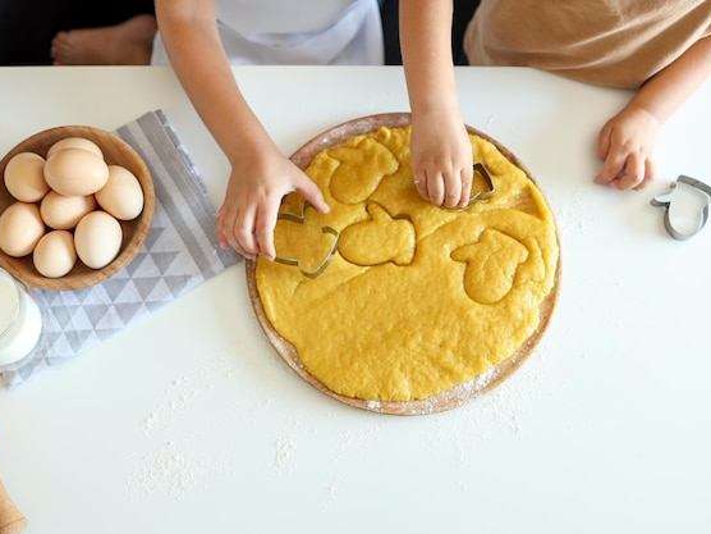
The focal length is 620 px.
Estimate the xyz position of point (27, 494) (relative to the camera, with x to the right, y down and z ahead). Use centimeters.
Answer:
(-41, 28, 76)

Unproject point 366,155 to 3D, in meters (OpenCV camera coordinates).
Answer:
(0.02, -0.16, 0.89)

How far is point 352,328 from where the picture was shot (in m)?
0.82

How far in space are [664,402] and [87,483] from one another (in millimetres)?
750

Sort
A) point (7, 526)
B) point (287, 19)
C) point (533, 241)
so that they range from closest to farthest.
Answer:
1. point (7, 526)
2. point (533, 241)
3. point (287, 19)

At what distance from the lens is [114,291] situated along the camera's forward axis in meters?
0.83

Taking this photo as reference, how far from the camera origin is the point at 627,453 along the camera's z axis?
80 centimetres

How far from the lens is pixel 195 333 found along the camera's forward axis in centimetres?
83

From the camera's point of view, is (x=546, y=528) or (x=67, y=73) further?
(x=67, y=73)

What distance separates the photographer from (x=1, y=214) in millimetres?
805

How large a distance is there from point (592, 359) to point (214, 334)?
510 millimetres

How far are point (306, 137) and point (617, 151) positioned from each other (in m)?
0.45

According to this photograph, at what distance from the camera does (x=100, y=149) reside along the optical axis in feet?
2.74

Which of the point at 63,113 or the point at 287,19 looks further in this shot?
the point at 287,19

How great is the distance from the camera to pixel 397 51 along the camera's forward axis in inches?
50.9

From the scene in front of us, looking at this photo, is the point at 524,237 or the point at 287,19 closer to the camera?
the point at 524,237

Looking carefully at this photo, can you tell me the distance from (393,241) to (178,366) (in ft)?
1.09

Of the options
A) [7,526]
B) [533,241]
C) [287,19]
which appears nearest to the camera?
[7,526]

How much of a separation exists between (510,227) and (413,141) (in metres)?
0.18

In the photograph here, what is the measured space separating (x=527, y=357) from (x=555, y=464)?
138mm

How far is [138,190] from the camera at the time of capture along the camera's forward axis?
31.7 inches

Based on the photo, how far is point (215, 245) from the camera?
86 centimetres

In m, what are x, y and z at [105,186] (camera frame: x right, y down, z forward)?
(-0.32, -0.10, 0.79)
